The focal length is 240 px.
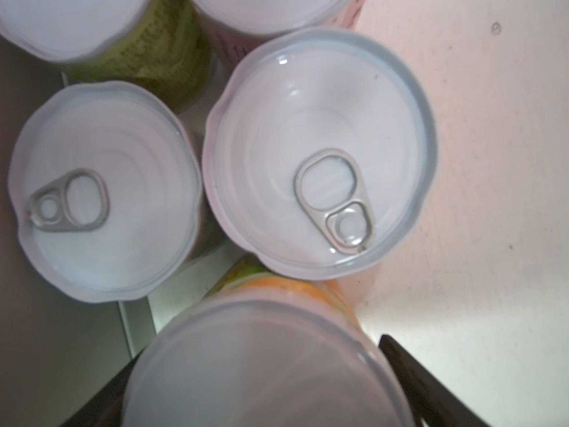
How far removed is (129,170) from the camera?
8.3 centimetres

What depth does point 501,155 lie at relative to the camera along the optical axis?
0.446 ft

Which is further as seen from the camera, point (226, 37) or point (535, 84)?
point (535, 84)

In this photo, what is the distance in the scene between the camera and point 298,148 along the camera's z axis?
0.262ft

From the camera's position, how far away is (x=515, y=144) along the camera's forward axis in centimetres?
13.5

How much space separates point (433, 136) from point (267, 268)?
6.7 centimetres

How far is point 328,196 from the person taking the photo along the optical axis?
8.1 centimetres

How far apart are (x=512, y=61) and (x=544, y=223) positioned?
0.081 metres

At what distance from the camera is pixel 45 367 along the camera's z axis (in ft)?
0.297

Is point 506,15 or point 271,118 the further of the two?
point 506,15

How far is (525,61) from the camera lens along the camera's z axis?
13.4cm

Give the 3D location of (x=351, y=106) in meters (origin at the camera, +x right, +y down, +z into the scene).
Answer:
(0.021, -0.032, 0.079)

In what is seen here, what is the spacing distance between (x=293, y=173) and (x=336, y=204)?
1.7cm

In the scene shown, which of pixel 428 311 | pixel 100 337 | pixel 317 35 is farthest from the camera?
pixel 428 311

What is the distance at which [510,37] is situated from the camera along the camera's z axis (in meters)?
0.133

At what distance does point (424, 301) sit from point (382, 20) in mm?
148

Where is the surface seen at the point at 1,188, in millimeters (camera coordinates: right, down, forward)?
(-113, -10, 87)
